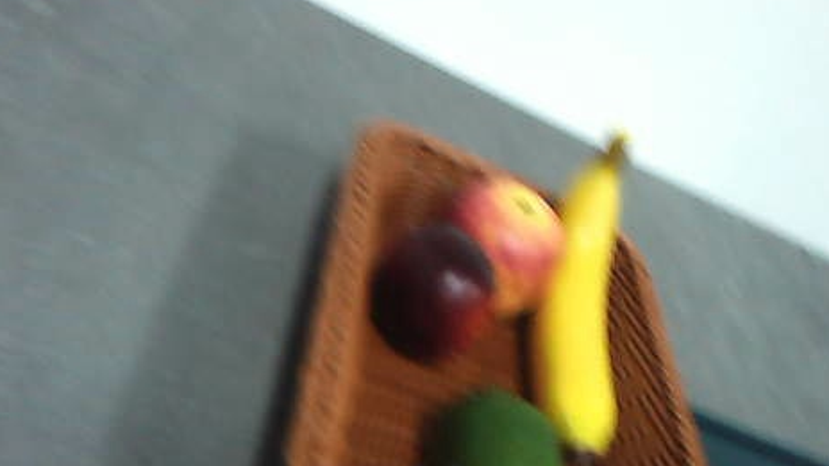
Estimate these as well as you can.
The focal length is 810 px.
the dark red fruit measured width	6.4 cm.
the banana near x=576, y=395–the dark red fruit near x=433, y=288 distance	8.9 cm.
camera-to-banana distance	39.6 cm.
